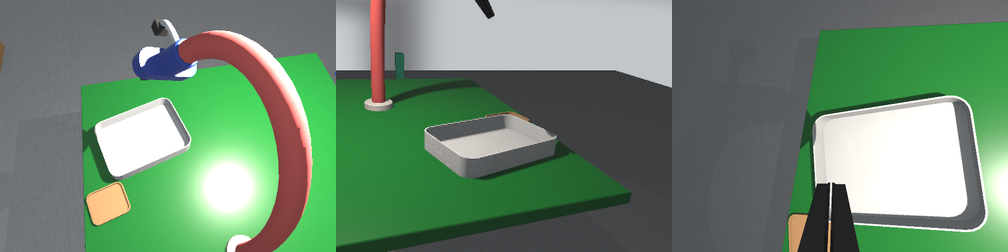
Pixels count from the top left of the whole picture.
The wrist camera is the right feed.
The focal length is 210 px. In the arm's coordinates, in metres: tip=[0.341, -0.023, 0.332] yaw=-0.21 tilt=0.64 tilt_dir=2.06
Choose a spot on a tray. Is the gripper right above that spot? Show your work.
Tray: pixel (905, 164)
Going straight down, the gripper lands at: (905, 159)
Error right in the image: about -0.001 m
Error up in the image: about -0.011 m
Image right, in the arm's axes = (cos(yaw), sin(yaw)) = (cos(-0.21), sin(-0.21)) = (0.978, -0.208)
Image up, in the arm's axes = (-sin(yaw), cos(yaw)) = (0.208, 0.978)
Move = error right * image right + error up * image up = -0.001 * (0.978, -0.208) + (-0.011) * (0.208, 0.978) = (-0.003, -0.011) m
Goal = tip + move = (0.341, -0.023) + (-0.003, -0.011) = (0.338, -0.034) m
Distance to move = sqrt((-0.003)^2 + (-0.011)^2) = 0.011 m
Lined up (within 0.02 m)? 0.011 < 0.02, so yes
